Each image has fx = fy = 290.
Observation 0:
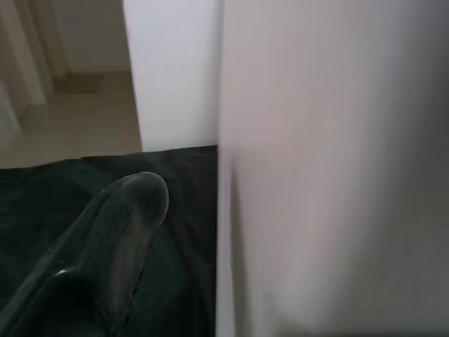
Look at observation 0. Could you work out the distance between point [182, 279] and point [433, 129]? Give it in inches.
approx. 11.5 inches
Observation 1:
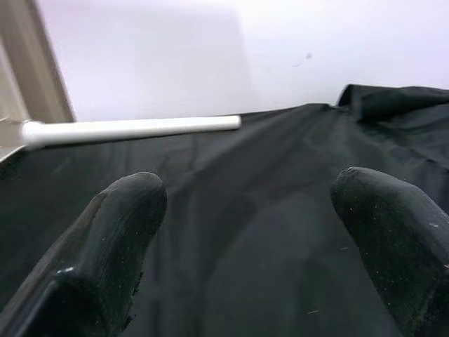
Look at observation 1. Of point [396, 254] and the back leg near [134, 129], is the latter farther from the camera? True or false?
true
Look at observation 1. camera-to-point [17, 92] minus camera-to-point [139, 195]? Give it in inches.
approx. 14.9 inches
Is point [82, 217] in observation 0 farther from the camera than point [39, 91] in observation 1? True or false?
false
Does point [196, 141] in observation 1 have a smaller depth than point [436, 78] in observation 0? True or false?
false
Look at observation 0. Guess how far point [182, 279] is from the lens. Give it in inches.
approx. 12.3 inches
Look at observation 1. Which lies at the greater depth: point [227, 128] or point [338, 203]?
point [227, 128]
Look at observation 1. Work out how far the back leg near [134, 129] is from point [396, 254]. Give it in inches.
approx. 21.0 inches
